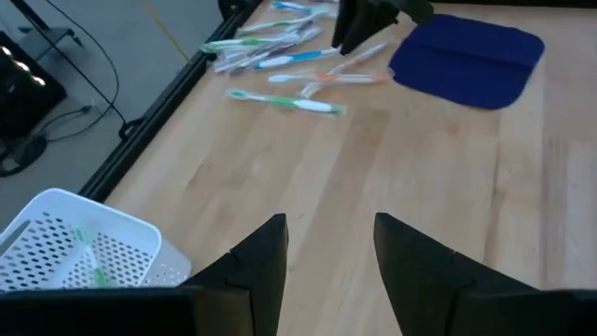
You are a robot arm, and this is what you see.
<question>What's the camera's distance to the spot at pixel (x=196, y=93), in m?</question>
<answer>~0.529 m</answer>
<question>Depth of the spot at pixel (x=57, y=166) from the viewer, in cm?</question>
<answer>~176.7 cm</answer>
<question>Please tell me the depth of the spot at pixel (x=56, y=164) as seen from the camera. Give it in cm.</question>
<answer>~177.3 cm</answer>
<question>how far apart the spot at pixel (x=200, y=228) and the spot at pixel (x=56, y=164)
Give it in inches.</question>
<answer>~75.6 in</answer>
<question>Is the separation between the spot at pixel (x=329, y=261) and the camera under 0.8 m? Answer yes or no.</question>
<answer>Yes</answer>
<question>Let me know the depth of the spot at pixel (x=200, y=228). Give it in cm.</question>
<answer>~38.6 cm</answer>
